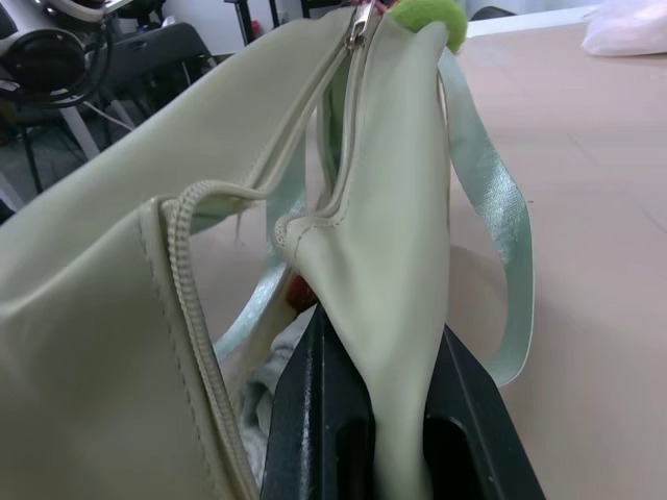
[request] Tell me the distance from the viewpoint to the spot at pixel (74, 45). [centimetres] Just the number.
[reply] 34.9
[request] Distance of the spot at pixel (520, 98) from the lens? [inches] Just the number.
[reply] 18.3
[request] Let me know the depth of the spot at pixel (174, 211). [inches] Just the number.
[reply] 2.6
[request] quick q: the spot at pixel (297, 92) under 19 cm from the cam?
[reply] yes
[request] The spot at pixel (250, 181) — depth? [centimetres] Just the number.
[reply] 9.4
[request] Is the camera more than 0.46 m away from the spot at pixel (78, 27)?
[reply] no
